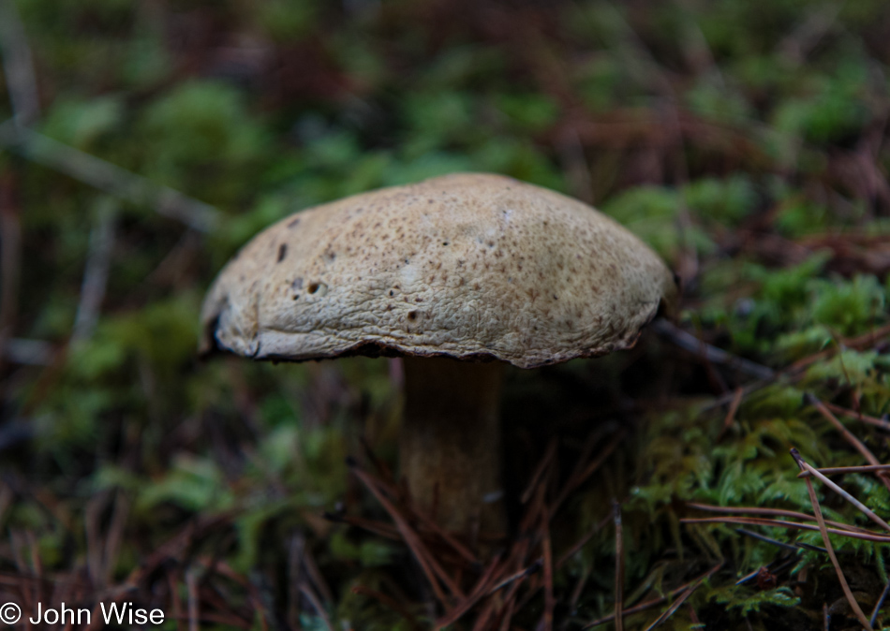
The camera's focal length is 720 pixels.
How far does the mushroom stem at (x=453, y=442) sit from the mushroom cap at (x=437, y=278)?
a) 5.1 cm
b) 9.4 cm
a)
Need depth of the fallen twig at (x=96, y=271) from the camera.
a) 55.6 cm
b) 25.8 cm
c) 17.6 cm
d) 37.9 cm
b)
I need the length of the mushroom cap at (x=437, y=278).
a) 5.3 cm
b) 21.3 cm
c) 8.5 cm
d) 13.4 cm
c)
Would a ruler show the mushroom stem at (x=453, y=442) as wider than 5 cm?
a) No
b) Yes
a)
